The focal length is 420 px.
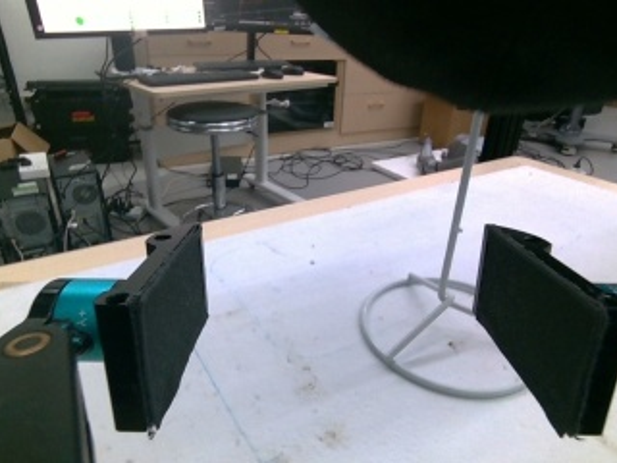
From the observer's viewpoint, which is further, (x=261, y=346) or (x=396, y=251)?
(x=396, y=251)

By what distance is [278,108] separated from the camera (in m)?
2.77

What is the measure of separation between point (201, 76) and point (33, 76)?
5.300 ft

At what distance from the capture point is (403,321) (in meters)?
0.35

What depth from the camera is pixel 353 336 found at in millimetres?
328

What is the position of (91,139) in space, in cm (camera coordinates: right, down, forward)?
(-129.5, -54.6, 246.2)

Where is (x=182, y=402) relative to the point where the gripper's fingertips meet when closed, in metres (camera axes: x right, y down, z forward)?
(-0.089, 0.102, 0.152)

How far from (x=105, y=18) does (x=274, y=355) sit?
4.982 feet

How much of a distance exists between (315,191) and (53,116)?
5.143 feet

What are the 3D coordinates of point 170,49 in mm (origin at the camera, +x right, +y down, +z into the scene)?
(-683, -902, 2051)

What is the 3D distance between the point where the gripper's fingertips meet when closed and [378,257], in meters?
0.33

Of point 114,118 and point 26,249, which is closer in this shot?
point 26,249

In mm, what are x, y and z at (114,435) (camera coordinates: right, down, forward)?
(-114, 120, 243)

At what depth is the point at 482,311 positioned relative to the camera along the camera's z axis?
0.11 metres

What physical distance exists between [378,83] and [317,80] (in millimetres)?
1507

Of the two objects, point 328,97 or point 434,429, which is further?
point 328,97

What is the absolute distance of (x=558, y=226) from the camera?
0.52m

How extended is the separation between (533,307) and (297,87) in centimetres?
165.5

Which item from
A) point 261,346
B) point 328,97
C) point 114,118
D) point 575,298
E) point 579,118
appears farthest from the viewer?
point 579,118

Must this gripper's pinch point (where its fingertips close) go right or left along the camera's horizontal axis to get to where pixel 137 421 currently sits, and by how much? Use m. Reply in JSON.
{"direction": "left", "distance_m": 0.037}

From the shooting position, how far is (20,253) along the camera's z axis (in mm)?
1321

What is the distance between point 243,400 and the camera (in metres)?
0.27

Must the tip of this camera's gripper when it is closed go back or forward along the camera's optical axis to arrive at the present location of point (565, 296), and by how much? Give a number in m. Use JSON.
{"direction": "back", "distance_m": 0.039}

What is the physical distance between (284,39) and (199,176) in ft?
3.21

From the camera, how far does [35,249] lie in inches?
52.83

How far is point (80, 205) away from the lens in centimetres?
153.3

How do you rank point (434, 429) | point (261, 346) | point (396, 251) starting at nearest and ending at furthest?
point (434, 429) → point (261, 346) → point (396, 251)
